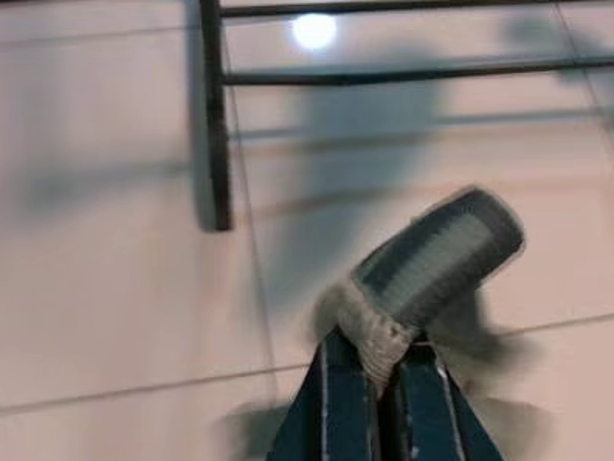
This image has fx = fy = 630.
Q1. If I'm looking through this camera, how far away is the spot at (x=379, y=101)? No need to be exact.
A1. Approximately 86 cm.

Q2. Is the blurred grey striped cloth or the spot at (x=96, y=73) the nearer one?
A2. The blurred grey striped cloth.

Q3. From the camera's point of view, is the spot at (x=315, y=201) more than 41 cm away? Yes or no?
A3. Yes.

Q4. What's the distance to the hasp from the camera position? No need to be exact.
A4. Not visible.

